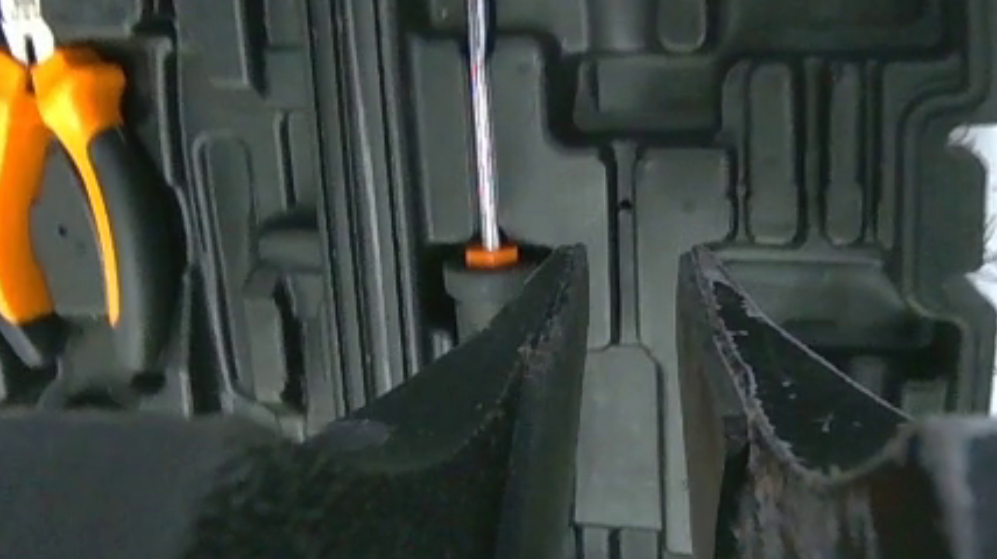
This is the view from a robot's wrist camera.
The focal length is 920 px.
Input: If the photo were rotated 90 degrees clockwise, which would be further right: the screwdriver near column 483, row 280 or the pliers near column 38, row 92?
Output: the pliers
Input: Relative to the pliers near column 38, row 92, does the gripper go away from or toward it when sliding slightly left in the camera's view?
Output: toward
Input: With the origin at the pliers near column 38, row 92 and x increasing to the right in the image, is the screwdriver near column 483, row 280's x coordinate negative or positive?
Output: positive
